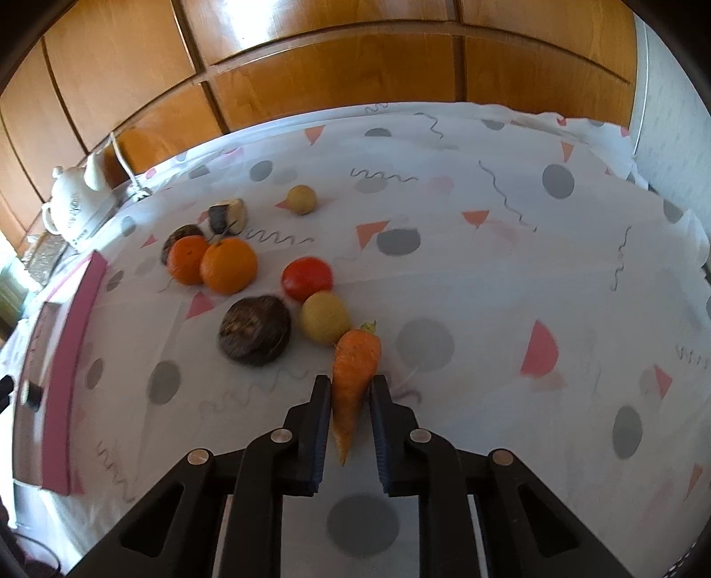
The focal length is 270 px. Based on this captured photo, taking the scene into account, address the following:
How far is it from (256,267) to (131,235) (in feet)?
0.863

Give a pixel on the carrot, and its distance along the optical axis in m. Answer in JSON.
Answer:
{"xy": [353, 378], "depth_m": 0.114}

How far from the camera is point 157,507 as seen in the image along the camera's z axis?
0.043 meters

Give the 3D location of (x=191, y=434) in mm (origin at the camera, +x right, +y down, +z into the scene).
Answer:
(-88, 69, 121)

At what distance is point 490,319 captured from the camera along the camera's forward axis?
0.446 feet

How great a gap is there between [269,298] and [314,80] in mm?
357

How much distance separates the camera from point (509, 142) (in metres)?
0.216

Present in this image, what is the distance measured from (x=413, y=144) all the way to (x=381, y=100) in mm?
161

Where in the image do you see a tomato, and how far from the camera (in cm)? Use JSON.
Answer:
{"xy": [308, 278], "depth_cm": 14.8}

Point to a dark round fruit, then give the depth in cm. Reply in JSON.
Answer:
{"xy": [254, 330], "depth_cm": 13.1}

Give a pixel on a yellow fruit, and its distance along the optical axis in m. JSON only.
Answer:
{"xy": [323, 317], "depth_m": 0.135}

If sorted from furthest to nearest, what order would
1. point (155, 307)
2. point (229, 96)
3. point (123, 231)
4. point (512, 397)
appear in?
point (229, 96), point (123, 231), point (155, 307), point (512, 397)

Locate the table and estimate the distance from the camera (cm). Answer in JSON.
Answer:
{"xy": [489, 276], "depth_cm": 15.1}

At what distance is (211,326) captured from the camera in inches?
6.46

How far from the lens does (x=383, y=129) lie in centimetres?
25.0

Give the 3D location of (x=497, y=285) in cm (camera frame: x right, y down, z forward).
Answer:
(8.8, -1.4, 14.7)

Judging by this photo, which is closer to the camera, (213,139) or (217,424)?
(217,424)

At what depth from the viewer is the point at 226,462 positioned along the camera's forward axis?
0.222 feet

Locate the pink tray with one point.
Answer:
(78,338)

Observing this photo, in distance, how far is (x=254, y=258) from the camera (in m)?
0.175

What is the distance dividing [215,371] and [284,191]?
0.614 feet

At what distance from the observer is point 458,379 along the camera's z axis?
0.121 m

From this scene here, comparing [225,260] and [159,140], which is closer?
[225,260]
